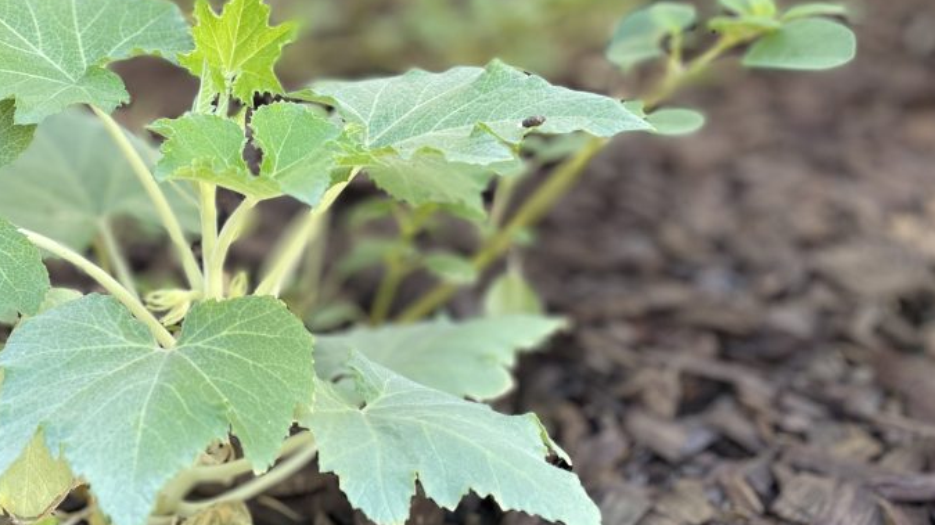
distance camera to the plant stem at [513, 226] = 605 millimeters
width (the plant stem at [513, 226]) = 7 millimeters
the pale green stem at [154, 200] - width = 4 millimeters
